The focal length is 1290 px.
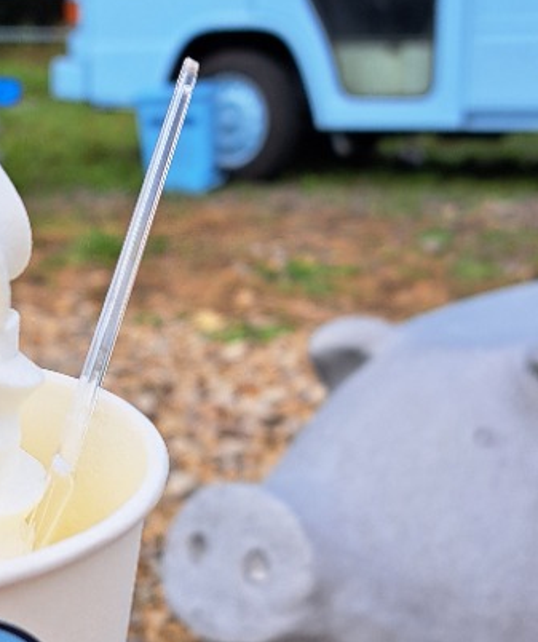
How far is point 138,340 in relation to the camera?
13.2 ft

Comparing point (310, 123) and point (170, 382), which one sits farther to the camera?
point (310, 123)

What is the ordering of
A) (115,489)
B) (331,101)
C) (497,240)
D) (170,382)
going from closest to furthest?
(115,489) → (170,382) → (497,240) → (331,101)

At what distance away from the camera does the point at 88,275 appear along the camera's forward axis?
15.6ft

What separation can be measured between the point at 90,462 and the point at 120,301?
0.53 ft

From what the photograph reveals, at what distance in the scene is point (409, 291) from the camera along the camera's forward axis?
4473 mm

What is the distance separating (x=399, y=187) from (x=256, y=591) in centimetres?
517

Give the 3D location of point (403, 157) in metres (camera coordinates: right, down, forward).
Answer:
(0.78, -0.96, 7.64)

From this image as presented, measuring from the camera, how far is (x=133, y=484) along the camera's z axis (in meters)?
1.09

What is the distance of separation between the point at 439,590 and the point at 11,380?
0.82 meters

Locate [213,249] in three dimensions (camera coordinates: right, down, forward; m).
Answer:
(-0.23, -0.28, 5.15)

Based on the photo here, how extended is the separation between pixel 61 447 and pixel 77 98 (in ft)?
19.7

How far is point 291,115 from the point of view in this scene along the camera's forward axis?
6580mm

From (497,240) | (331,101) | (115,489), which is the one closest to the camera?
(115,489)

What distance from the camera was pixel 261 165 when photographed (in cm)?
666

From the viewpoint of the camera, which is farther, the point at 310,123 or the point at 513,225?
the point at 310,123

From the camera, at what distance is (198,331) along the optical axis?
4125mm

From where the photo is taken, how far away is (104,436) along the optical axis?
1154 millimetres

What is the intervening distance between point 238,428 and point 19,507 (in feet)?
7.79

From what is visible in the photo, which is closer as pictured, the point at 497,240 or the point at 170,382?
the point at 170,382

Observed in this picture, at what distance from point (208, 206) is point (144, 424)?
16.3 feet

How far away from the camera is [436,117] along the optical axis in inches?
250

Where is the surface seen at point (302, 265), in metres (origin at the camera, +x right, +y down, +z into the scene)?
(0.12, -0.21, 4.83)
